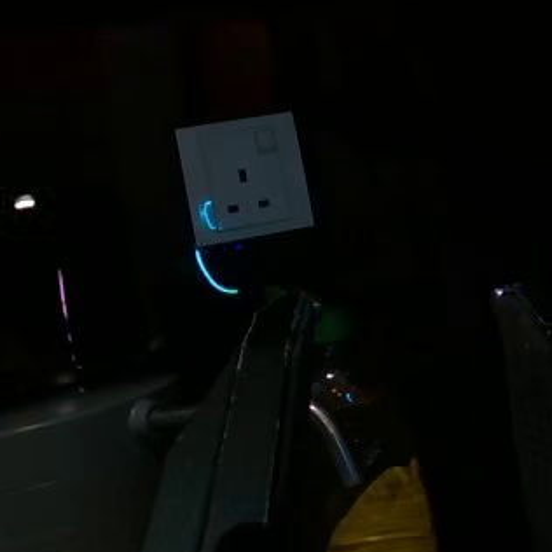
Let me know the depth of the wall socket. In inches, please. Just the number. 19.7
What's the minimum gripper opening that fits around the wall socket in inches? Just the number. 3.3
